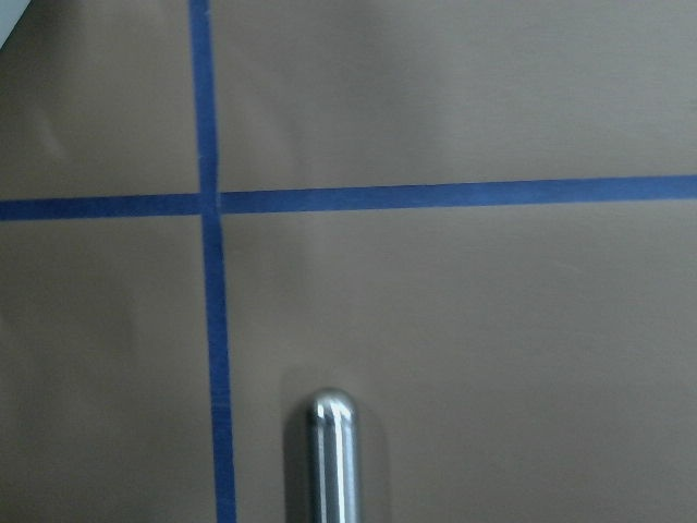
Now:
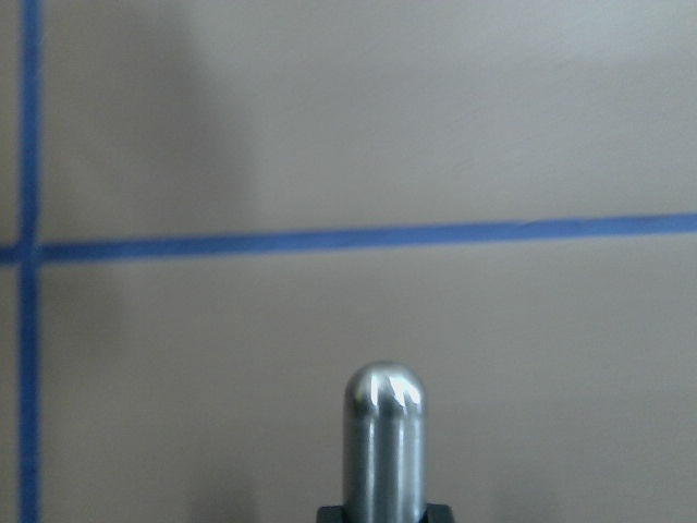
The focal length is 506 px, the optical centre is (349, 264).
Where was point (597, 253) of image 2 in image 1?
out of view
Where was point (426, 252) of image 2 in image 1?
[646, 204]
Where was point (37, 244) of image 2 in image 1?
[220, 192]
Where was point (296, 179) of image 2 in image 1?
[496, 119]
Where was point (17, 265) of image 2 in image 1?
[202, 213]
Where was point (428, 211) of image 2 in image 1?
[653, 157]
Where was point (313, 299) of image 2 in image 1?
[509, 255]
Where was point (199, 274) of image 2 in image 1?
[386, 225]
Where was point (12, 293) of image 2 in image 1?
[198, 242]
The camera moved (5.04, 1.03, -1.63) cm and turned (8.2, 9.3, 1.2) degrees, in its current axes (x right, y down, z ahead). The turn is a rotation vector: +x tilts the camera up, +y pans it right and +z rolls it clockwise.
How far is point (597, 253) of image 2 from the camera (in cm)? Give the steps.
In image 1: out of view, so can't triangulate
Depth: about 24.9 cm
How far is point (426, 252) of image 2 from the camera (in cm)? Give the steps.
In image 1: (646, 204)
Lens distortion: small
Corrected for the turn = (646, 204) rotated by (-8.2, -9.3, -1.2) degrees = (542, 274)
Parallax in x = 542 - 426 = 116 px
Pixels from centre = 542 - 349 = 193 px
Depth = (focal length * move right - pixels from centre * move ahead) / parallax = (506 * 5.04 - 193 * (-1.63)) / 116 = (2550.24 - (-314.59)) / 116 = 2864.83 / 116 = 24.7 cm
